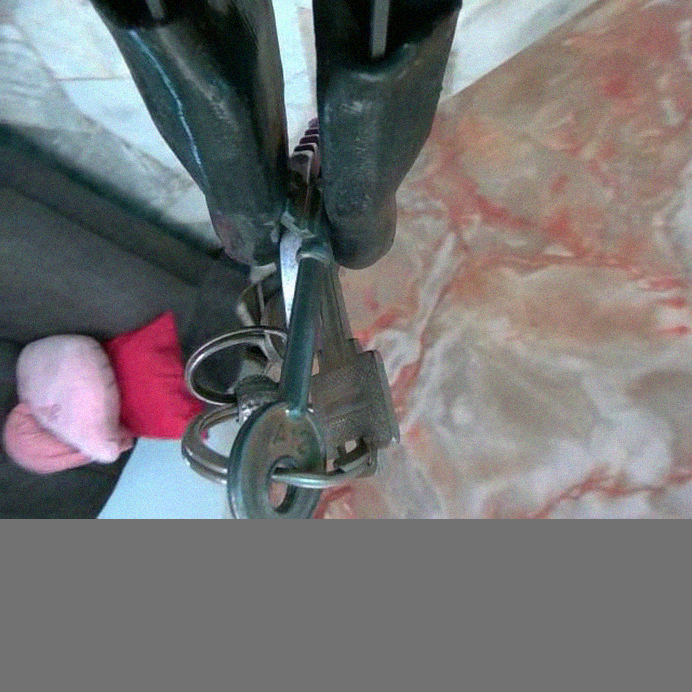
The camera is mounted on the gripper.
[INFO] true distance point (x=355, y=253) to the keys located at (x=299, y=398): 1.2 inches.
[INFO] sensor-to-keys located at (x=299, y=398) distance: 3.1 inches.
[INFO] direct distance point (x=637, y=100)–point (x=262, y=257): 21.6 inches.
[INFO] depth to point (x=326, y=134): 2.4 inches.
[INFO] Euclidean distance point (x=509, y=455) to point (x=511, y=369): 3.3 inches.
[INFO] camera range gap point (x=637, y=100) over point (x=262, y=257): 15.5 inches.
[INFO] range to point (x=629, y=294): 15.8 inches.
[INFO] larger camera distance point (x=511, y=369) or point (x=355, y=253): Point (x=511, y=369).
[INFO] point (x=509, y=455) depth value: 16.2 inches.
